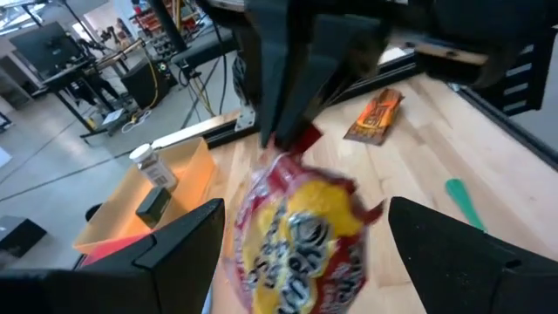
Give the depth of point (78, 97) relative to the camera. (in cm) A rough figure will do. 442 centimeters.
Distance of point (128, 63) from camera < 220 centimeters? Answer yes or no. No.
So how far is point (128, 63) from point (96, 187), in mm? 2666 millimeters.
